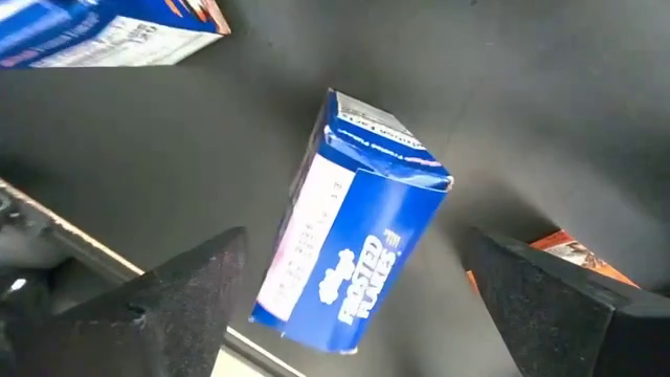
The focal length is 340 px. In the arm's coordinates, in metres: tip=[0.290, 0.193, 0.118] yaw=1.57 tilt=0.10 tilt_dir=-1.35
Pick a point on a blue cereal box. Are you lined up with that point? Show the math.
Blue cereal box: at (356, 241)
Going straight down, the gripper lands at: (365, 243)
Offset right in the image ≈ -0.002 m
Offset up in the image ≈ 0.005 m
Image right, in the arm's axes = (cos(yaw), sin(yaw)) = (cos(1.57), sin(1.57)) = (0.001, 1.000)
Image up, in the arm's axes = (-sin(yaw), cos(yaw)) = (-1.000, 0.001)
Move = offset right × image right + offset up × image up = -0.002 × (0.001, 1.000) + 0.005 × (-1.000, 0.001) = (-0.005, -0.002) m
New position = tip + move = (0.290, 0.193) + (-0.005, -0.002) = (0.285, 0.191) m
Distance to move = √((-0.005)² + (-0.002)²) = 0.005 m
Lined up (within 0.02 m)? 0.005 < 0.02, so yes
